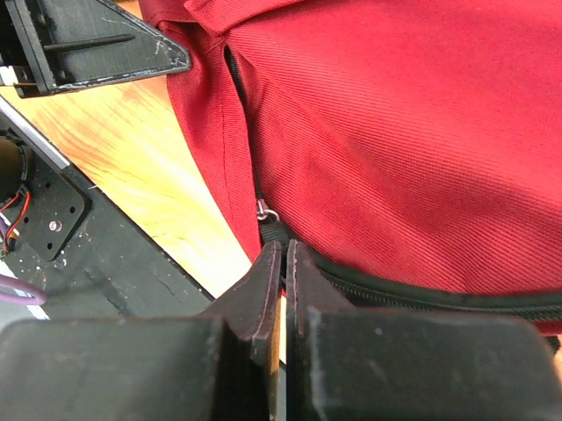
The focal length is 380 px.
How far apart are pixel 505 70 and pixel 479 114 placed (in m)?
0.03

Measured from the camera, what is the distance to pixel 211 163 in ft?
0.82

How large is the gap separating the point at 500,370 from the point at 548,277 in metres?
0.16

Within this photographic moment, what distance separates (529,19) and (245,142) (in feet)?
0.56

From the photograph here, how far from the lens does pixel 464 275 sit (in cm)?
18.2

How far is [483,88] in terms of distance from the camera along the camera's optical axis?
184mm

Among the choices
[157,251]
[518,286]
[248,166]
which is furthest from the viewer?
[157,251]

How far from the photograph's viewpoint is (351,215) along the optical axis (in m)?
0.22

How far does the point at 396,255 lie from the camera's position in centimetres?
20.2

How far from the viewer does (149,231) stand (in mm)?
317

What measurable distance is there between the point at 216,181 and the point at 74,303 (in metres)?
0.19

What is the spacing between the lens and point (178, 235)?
1.006ft

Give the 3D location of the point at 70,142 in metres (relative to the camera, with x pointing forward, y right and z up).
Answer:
(0.357, -0.201, 0.065)

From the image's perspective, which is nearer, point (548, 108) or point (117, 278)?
point (548, 108)

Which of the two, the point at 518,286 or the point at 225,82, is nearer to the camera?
the point at 518,286

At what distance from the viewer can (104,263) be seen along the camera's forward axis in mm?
325

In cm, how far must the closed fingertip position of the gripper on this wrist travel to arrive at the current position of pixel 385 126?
9.1

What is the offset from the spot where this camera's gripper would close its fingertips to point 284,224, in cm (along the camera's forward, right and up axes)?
(8.6, 0.7, 0.8)

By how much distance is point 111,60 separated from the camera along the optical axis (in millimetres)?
225

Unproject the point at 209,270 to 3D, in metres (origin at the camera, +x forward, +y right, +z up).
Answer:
(0.294, -0.056, -0.047)

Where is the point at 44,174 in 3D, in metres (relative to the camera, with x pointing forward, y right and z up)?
(0.352, -0.222, 0.033)

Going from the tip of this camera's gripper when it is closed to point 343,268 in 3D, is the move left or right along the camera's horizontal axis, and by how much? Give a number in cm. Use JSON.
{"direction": "right", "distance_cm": 4.1}

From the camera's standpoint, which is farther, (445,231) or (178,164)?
(178,164)

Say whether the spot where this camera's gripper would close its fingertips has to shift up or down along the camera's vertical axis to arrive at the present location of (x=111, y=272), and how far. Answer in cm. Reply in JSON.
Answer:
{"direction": "down", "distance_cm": 3.6}

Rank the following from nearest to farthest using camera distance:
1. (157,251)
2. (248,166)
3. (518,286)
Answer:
(518,286), (248,166), (157,251)

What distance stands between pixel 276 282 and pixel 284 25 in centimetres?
17.6
